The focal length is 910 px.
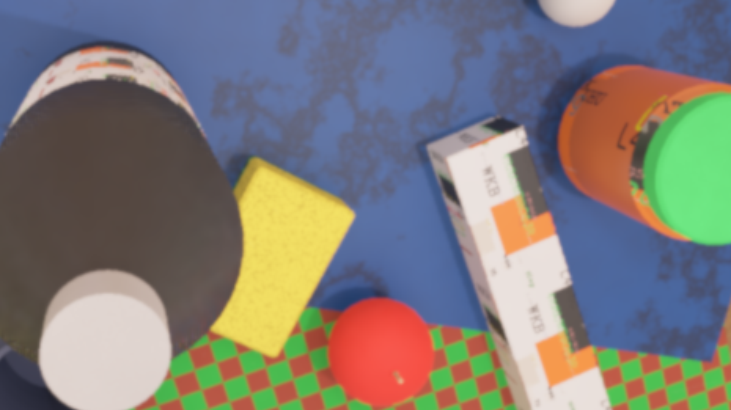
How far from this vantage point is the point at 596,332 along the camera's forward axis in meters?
0.619

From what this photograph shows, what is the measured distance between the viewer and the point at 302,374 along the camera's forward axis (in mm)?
572

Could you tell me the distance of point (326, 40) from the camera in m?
0.519

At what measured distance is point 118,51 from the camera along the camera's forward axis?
1.446 ft

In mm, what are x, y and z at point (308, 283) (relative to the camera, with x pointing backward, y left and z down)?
(-519, 32, 44)

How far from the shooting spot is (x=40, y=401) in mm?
507

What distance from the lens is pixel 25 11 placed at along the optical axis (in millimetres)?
470

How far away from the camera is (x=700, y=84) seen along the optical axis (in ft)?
1.630

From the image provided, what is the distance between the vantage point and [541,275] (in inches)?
21.92

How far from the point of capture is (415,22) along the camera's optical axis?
53.1 cm
